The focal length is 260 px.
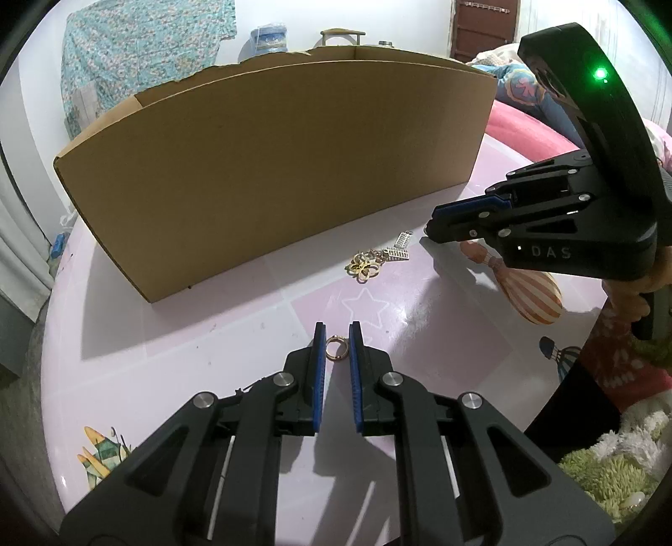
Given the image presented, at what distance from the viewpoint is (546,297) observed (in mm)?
140

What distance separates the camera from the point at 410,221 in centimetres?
18.6

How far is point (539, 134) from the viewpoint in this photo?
26.7cm

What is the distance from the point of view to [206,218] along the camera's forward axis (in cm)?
12.0

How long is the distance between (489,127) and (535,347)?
339 mm

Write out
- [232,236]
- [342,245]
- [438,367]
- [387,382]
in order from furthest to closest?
[342,245] > [232,236] > [438,367] > [387,382]

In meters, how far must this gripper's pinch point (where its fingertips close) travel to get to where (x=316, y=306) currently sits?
0.021

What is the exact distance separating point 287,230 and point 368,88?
0.319 feet

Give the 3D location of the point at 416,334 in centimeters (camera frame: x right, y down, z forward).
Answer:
(4.1, 3.5, 13.0)

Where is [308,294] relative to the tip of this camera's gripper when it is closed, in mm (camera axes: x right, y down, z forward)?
(-17, -20, 15)

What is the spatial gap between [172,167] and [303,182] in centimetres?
7.1

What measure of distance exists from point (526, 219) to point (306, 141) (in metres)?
0.118

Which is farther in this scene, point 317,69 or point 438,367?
point 438,367

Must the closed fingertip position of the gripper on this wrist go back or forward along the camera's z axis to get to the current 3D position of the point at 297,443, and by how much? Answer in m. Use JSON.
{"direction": "back", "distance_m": 0.036}

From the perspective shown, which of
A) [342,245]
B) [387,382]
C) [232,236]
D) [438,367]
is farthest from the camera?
[342,245]

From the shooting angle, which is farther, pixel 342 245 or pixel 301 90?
pixel 342 245

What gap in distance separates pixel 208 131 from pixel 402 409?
0.411 feet

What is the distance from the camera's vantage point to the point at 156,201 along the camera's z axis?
9.6cm

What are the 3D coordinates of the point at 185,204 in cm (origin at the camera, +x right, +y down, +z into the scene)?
(-7.4, -3.1, 10.7)

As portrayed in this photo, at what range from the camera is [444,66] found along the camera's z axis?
0.574ft

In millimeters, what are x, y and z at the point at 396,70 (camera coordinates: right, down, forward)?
(31, -104, 104)

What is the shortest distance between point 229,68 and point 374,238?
0.836ft

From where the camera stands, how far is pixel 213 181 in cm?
10.7

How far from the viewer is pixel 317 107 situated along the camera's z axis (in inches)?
4.13

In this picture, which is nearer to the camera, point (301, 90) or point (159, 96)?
point (301, 90)

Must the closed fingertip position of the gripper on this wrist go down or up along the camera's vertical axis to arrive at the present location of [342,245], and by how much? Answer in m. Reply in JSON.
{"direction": "up", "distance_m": 0.049}

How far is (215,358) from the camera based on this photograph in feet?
0.390
